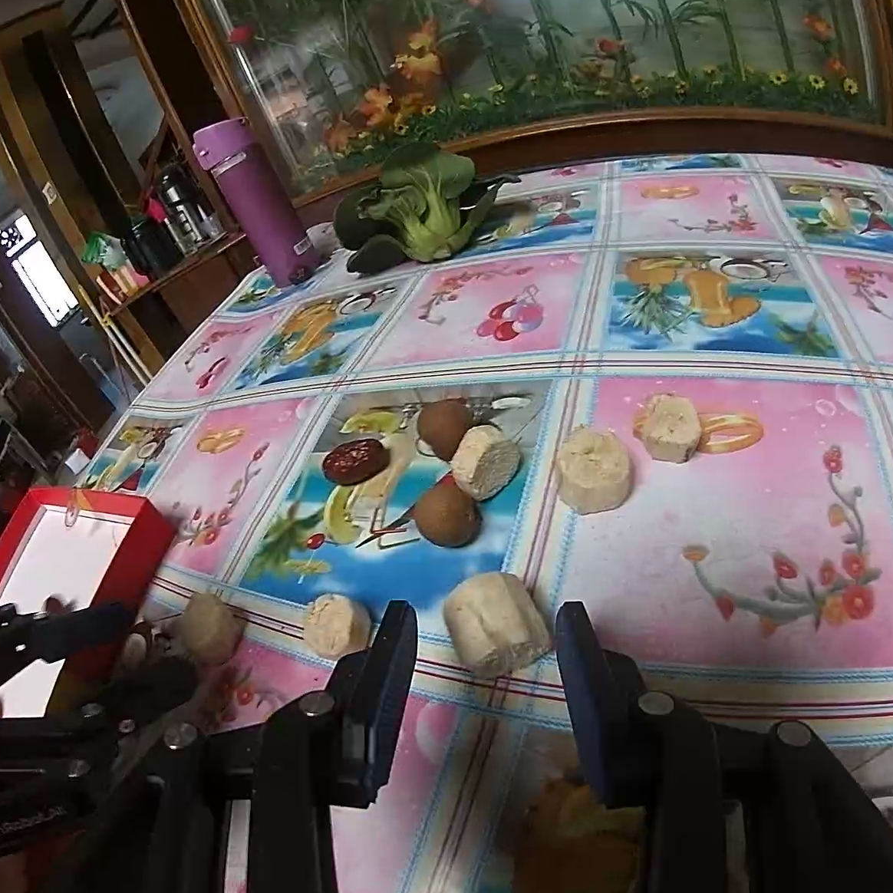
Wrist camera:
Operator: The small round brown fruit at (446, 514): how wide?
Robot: 2.4 cm
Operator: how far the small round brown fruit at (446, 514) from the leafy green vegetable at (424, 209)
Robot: 28.5 cm
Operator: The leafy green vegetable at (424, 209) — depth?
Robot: 32.5 cm
